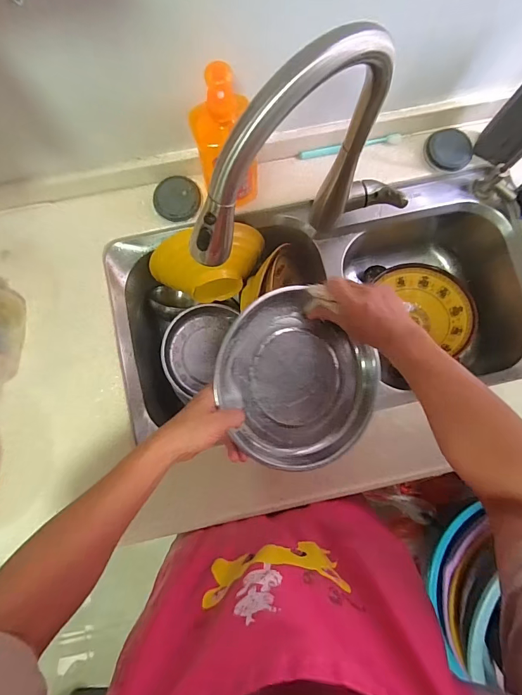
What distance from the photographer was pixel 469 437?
1.291 ft

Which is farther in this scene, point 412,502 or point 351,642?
point 412,502

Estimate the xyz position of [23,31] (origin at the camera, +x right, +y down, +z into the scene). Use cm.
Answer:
(-27.3, -36.4, 42.5)

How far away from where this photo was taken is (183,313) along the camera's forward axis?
2.544 ft

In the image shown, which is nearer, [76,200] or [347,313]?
[347,313]

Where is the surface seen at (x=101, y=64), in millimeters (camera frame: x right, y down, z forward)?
(-219, -388, 506)

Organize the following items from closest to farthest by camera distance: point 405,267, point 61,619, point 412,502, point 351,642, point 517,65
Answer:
point 351,642
point 61,619
point 517,65
point 405,267
point 412,502

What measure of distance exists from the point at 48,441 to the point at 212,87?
1.905ft

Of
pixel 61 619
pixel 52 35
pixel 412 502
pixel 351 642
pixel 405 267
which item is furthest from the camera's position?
pixel 412 502

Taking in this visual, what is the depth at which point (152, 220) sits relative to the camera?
66.1 cm

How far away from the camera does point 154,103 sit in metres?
0.588

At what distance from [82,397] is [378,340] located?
1.604 ft

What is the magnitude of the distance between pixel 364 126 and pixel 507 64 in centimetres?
39.7

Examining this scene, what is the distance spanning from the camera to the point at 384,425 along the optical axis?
2.078 ft

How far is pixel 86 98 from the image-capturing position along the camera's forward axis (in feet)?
1.723

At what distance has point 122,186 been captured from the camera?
26.06 inches

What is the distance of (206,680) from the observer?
0.709 feet

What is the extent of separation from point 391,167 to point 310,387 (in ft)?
1.482

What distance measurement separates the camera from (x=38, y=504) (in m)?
0.616

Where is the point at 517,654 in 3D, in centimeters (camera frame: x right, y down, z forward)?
(17.7, 21.2, 25.5)

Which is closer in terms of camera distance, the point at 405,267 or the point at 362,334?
the point at 362,334

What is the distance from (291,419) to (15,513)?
0.490 metres

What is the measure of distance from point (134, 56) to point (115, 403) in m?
0.524
